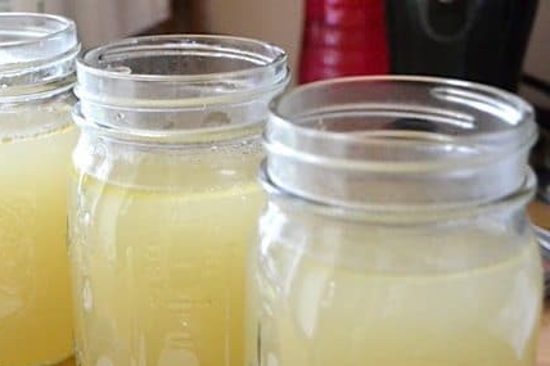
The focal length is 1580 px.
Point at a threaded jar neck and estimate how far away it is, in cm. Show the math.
Location: (397, 143)
Edges: (266, 145), (533, 140)
Size in the image = √((533 - 266)² + (145 - 140)²) = 267 px
True size ≈ 7.0 cm
Depth = focal length · true size / size in the image = 1580 · 7.0 / 267 = 41.4 cm
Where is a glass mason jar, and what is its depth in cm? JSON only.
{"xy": [392, 320], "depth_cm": 41.2}
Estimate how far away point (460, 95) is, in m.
0.449
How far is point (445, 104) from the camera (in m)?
0.455
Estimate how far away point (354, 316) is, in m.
0.416
